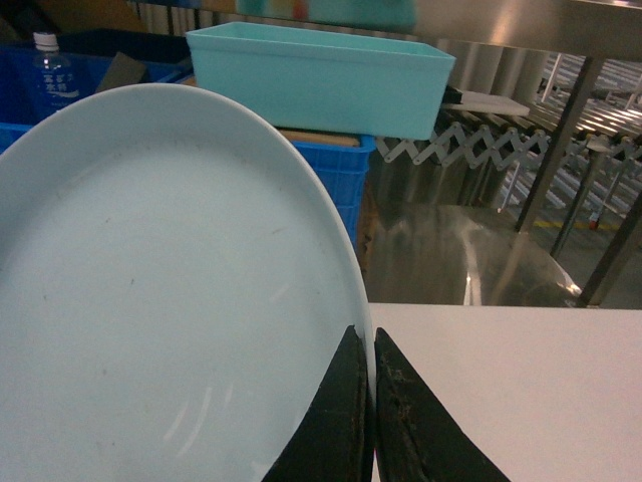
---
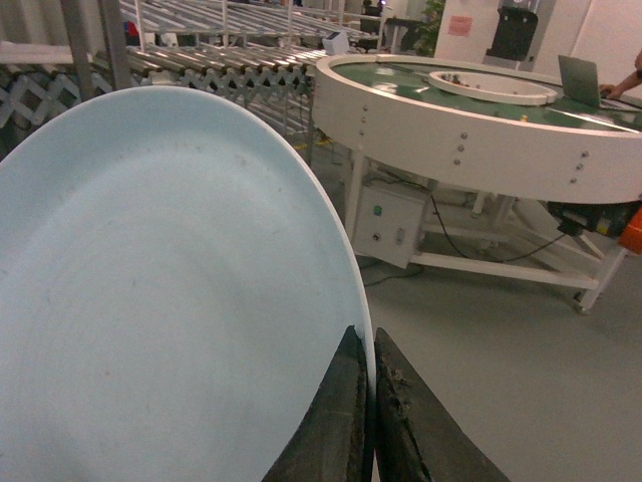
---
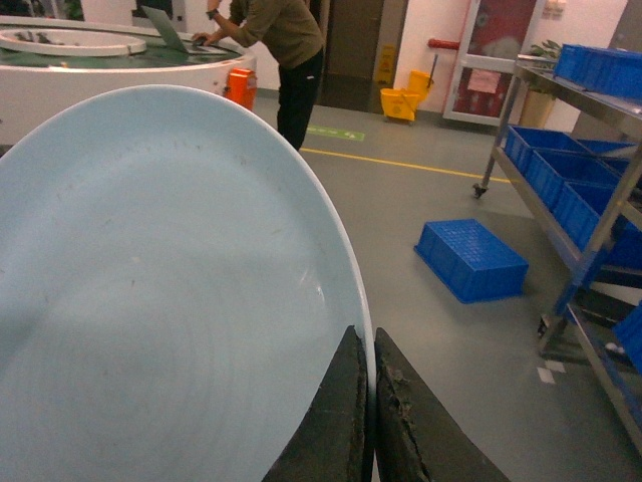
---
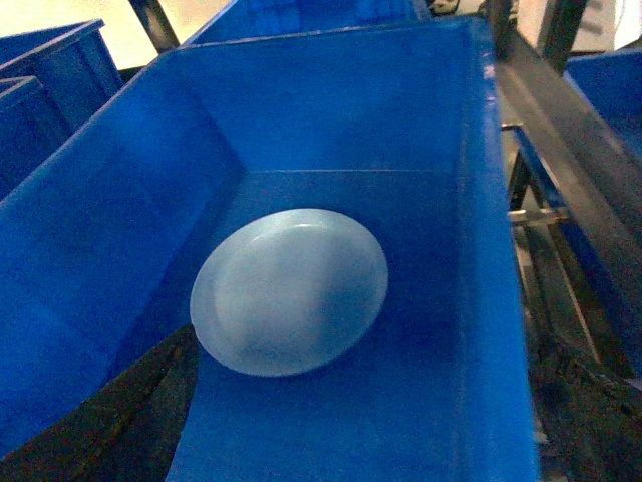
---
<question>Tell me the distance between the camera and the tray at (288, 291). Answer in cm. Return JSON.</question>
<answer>{"answer_cm": 39.7}</answer>
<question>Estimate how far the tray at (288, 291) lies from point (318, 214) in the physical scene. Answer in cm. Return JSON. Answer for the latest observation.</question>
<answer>{"answer_cm": 9.5}</answer>
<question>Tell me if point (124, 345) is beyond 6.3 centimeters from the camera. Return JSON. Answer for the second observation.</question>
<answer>{"answer": true}</answer>
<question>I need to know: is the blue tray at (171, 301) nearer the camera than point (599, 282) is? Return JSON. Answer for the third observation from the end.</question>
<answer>{"answer": true}</answer>
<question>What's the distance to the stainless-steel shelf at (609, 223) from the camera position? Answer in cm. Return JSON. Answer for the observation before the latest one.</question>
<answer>{"answer_cm": 128.2}</answer>
